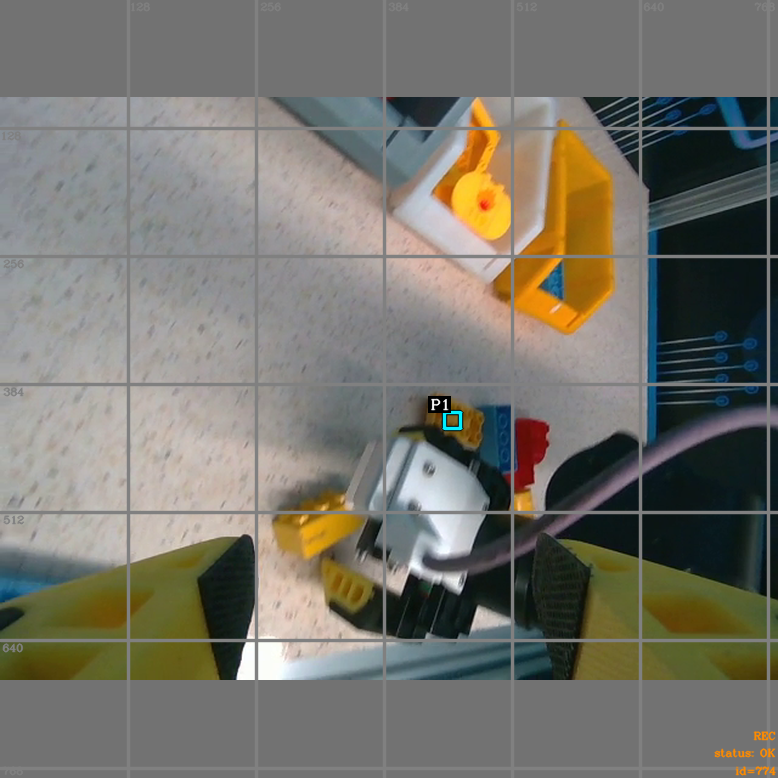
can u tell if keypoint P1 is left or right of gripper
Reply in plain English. Right.
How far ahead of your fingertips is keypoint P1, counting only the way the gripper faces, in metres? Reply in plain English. 0.275 metres or so.
